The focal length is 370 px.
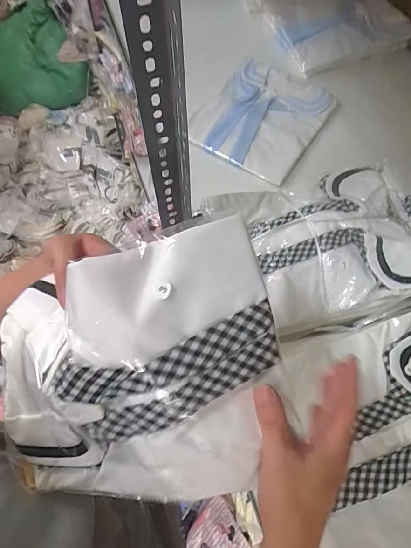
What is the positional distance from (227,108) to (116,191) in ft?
6.020

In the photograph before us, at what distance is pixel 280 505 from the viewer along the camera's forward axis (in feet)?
0.860

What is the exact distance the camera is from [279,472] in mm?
266

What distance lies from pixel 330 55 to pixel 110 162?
202.3cm

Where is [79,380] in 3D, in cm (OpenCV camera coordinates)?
(-8.6, 7.3, 25.2)

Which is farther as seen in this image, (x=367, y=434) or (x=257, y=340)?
(x=367, y=434)

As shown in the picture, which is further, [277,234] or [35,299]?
[277,234]

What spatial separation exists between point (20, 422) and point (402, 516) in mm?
385

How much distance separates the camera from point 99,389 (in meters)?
0.253

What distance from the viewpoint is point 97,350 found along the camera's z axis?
245mm

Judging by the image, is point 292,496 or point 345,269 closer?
point 292,496

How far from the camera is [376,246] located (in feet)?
1.664

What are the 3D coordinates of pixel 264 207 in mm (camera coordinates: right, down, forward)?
(89, -100, 555)

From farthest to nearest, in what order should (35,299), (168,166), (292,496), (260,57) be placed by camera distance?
(260,57) → (168,166) → (35,299) → (292,496)

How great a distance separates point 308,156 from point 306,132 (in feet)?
0.199

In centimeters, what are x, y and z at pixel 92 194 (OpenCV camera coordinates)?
(-79.0, -55.6, 257.6)

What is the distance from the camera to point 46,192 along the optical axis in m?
2.421

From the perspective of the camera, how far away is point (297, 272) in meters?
0.498

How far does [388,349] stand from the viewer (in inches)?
17.60

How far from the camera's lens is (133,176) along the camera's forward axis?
2485 millimetres

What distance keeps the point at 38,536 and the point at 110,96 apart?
1.883 m

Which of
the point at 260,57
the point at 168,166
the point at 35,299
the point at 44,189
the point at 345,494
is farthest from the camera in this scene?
the point at 44,189

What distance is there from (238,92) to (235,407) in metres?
0.705
